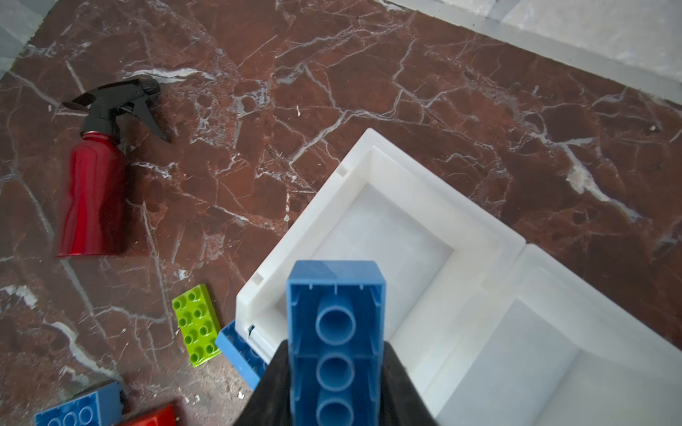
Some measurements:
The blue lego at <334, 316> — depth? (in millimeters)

That's 79 mm.

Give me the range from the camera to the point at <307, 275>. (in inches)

Close to 3.1 in.

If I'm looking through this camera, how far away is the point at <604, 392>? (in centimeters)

The depth is 16.6 cm.

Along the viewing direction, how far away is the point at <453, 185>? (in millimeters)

Roughly 231 mm.

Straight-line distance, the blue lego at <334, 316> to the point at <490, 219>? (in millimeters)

Somewhere around 123 mm.

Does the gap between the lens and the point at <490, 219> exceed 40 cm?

nope

